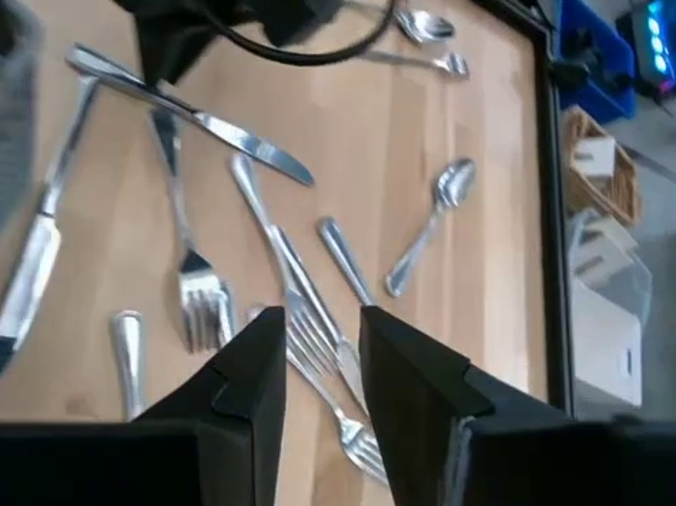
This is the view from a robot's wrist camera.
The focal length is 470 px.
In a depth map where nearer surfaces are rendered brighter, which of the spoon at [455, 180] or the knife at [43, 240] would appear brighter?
the knife
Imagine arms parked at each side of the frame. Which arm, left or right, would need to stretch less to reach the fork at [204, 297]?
left
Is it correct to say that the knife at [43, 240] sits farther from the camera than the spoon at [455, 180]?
no
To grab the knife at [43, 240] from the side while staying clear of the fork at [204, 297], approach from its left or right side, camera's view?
left
